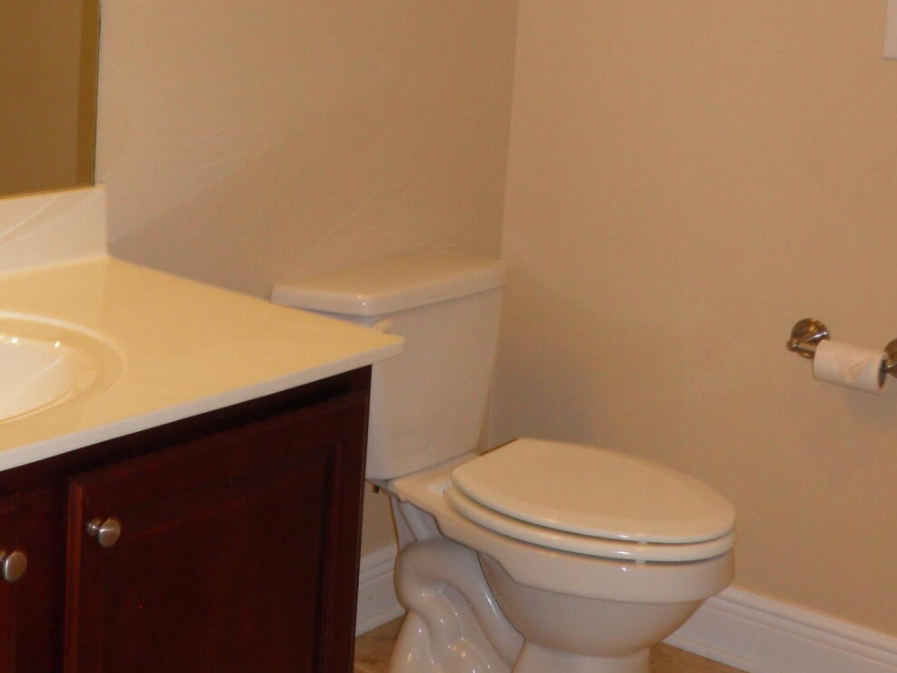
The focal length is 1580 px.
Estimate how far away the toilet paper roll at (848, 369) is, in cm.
264.8
